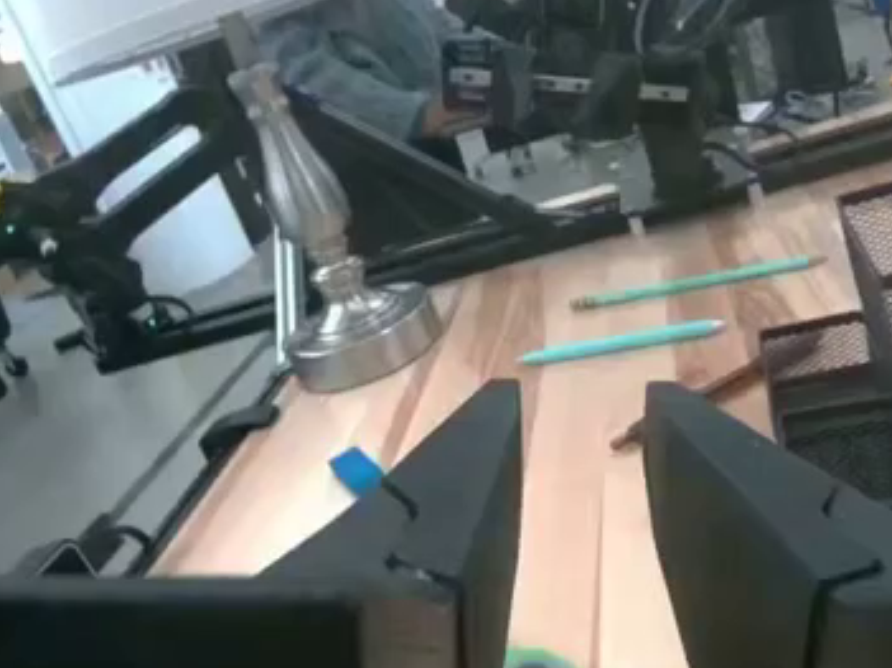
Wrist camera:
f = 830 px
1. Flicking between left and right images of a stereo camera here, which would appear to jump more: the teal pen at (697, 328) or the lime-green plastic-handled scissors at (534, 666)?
the lime-green plastic-handled scissors
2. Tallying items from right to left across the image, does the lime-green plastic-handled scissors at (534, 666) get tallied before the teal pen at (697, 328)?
no
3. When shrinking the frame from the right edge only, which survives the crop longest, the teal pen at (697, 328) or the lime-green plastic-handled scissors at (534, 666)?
the lime-green plastic-handled scissors
